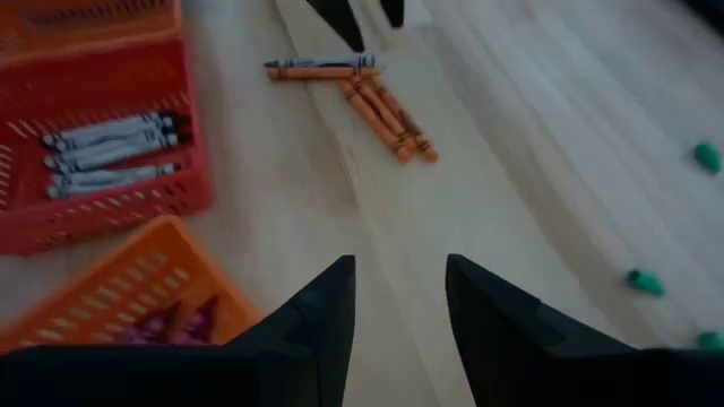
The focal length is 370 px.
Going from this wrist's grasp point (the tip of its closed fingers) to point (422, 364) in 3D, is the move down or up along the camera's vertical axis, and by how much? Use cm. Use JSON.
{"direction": "down", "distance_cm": 7.0}

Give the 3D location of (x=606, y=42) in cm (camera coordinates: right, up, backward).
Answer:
(22.5, 15.2, -34.0)

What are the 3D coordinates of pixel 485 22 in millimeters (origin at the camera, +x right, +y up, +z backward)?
(114, 174, -347)

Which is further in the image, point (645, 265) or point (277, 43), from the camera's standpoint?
point (277, 43)

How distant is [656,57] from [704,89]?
4.8 centimetres

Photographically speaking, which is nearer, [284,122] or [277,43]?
[284,122]

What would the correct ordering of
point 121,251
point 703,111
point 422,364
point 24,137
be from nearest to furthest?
1. point 121,251
2. point 422,364
3. point 24,137
4. point 703,111

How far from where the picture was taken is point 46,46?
1.018 feet

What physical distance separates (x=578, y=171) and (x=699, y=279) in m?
0.099

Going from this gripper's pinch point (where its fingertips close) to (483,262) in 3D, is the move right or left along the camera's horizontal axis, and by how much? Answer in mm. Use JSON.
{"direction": "right", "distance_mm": 65}

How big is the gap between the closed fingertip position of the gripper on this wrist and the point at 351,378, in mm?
120

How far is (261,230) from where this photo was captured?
0.241 meters

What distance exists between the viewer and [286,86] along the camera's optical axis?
0.301 meters

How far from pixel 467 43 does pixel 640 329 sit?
0.259 metres

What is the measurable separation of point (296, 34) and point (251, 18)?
0.160ft

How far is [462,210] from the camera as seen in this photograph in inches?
9.92

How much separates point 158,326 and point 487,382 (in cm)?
19.4

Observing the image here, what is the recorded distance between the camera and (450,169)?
0.268 meters

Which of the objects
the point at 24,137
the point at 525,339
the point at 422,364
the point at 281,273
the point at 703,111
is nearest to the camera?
the point at 525,339

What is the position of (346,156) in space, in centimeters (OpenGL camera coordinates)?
(-1.3, 3.6, -27.0)

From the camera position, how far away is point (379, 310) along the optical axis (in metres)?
0.219

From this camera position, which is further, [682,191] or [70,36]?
[70,36]

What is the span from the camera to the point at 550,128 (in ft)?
0.947

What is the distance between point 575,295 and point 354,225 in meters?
0.144

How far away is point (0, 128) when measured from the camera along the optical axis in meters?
0.249

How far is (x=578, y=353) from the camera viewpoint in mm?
51

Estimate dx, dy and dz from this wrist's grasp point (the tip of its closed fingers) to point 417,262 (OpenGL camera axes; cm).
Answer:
(2.3, -1.8, -12.5)
